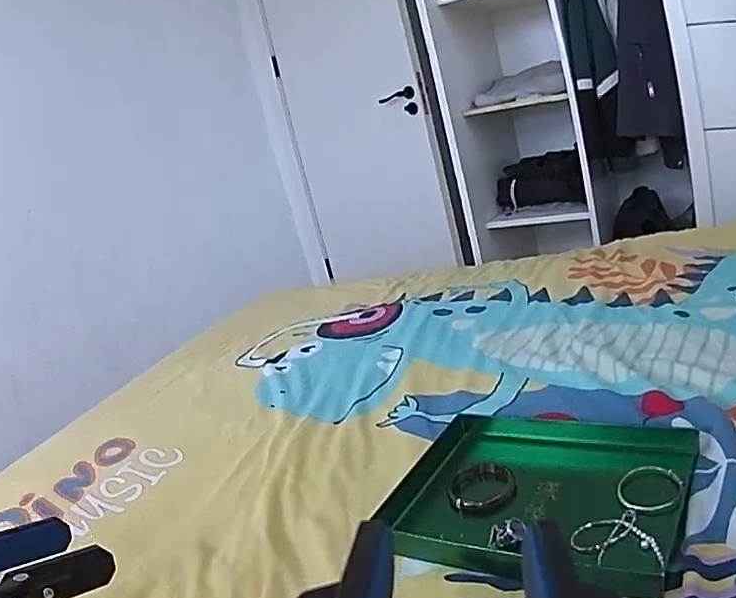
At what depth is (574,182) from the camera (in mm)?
1847

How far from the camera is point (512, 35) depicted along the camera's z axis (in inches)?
84.87

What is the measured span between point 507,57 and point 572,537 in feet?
6.75

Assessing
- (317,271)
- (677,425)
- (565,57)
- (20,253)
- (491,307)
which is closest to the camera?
(677,425)

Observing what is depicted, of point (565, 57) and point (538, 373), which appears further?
point (565, 57)

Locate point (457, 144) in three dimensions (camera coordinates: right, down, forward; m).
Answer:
(0.267, -0.485, 1.861)

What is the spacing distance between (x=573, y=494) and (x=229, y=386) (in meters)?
0.75

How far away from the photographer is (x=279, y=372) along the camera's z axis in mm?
1140

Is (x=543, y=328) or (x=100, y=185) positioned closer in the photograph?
(x=543, y=328)

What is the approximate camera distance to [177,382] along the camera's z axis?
4.197 ft

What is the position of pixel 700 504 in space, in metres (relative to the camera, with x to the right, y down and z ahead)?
(0.310, 0.189, 0.491)

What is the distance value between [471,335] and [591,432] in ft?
1.40

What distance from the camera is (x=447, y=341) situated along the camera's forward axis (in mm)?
1063

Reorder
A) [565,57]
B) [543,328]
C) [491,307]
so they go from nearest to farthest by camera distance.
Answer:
[543,328]
[491,307]
[565,57]

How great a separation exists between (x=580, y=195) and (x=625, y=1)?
0.65 metres

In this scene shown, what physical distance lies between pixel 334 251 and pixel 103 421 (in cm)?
188.2

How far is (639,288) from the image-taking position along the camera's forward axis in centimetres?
106.6

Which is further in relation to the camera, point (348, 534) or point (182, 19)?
point (182, 19)

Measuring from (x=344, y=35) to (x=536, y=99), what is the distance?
3.309ft

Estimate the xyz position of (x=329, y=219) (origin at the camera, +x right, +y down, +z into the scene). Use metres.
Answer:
(-0.187, -0.379, 2.915)

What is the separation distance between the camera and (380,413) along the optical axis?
2.912 feet

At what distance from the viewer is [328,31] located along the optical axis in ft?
8.06

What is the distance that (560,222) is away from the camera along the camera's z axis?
2.04 m
